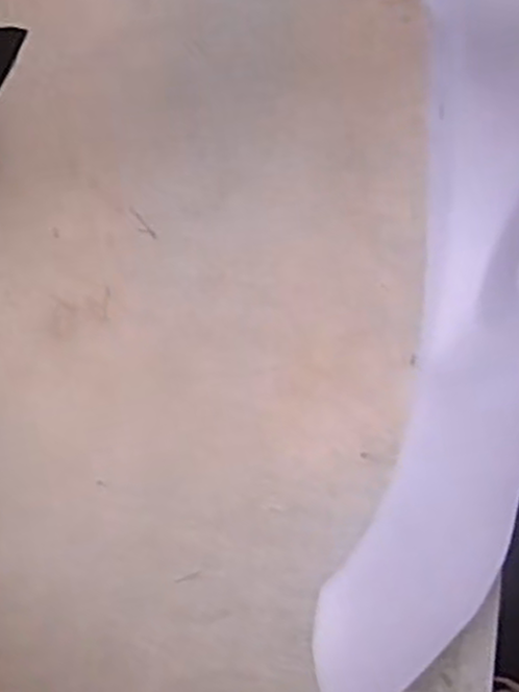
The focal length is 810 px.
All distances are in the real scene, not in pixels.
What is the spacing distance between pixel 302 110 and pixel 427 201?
0.09 m

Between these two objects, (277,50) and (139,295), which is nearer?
(139,295)

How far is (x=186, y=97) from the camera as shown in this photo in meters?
0.44

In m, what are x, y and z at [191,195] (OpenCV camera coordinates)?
(-0.036, -0.079, 0.427)

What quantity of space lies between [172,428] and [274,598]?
94 millimetres

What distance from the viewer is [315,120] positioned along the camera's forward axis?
43.8 centimetres

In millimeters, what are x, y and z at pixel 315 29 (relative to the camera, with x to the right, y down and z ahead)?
(31, -176, 453)

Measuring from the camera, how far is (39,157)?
0.43m

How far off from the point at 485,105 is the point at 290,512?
0.759ft

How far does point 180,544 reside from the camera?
1.262 ft

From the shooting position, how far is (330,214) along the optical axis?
42.3 cm

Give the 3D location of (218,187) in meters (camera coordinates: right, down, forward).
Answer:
(-0.022, -0.083, 0.429)

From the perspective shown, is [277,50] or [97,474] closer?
[97,474]

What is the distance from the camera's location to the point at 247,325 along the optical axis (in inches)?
16.15

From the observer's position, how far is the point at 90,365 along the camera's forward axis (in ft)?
1.32

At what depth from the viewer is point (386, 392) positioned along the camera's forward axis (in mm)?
401

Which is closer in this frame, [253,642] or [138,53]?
[253,642]

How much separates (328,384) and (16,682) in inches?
7.82

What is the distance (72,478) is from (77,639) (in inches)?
2.89

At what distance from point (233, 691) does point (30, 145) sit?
0.29 meters

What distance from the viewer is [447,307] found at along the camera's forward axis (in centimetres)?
40.0
